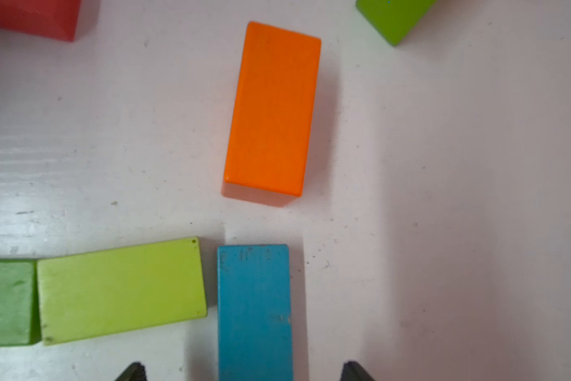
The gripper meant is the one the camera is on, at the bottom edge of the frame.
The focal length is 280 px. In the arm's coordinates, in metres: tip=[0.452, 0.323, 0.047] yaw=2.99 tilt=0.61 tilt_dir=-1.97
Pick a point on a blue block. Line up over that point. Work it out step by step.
Blue block: pixel (254, 324)
Spot straight below the gripper: (243, 364)
Offset right in the picture: about 0.004 m
Offset up in the picture: about 0.014 m
Picture right, in the arm's axes = (cos(yaw), sin(yaw)) = (cos(2.99), sin(2.99)) = (-0.989, 0.151)
Picture up, in the arm's axes = (-sin(yaw), cos(yaw)) = (-0.151, -0.989)
Move = offset right * picture right + offset up * picture up = 0.004 * (-0.989, 0.151) + 0.014 * (-0.151, -0.989) = (-0.006, -0.013) m
Goal = tip + move = (0.452, 0.323) + (-0.006, -0.013) = (0.446, 0.310) m
Length of the move = sqrt((-0.006)^2 + (-0.013)^2) = 0.014 m
Lined up to begin with (within 0.02 m)? 0.014 < 0.02, so yes
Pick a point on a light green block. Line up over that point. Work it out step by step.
Light green block: pixel (122, 290)
Spot straight below the gripper: (243, 364)
Offset right in the picture: about -0.047 m
Offset up in the picture: about 0.027 m
Picture right, in the arm's axes = (cos(yaw), sin(yaw)) = (cos(2.99), sin(2.99)) = (-0.989, 0.151)
Picture up, in the arm's axes = (-sin(yaw), cos(yaw)) = (-0.151, -0.989)
Move = offset right * picture right + offset up * picture up = -0.047 * (-0.989, 0.151) + 0.027 * (-0.151, -0.989) = (0.042, -0.034) m
Goal = tip + move = (0.452, 0.323) + (0.042, -0.034) = (0.494, 0.289) m
Length of the move = sqrt(0.042^2 + (-0.034)^2) = 0.054 m
Lined up to begin with (within 0.02 m)? 0.054 >= 0.02, so no
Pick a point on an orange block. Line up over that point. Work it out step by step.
Orange block: pixel (271, 110)
Spot straight below the gripper: (243, 364)
Offset right in the picture: about 0.007 m
Offset up in the picture: about 0.088 m
Picture right, in the arm's axes = (cos(yaw), sin(yaw)) = (cos(2.99), sin(2.99)) = (-0.989, 0.151)
Picture up, in the arm's axes = (-sin(yaw), cos(yaw)) = (-0.151, -0.989)
Move = offset right * picture right + offset up * picture up = 0.007 * (-0.989, 0.151) + 0.088 * (-0.151, -0.989) = (-0.020, -0.086) m
Goal = tip + move = (0.452, 0.323) + (-0.020, -0.086) = (0.432, 0.237) m
Length of the move = sqrt((-0.020)^2 + (-0.086)^2) = 0.088 m
Lined up to begin with (within 0.02 m)? 0.088 >= 0.02, so no
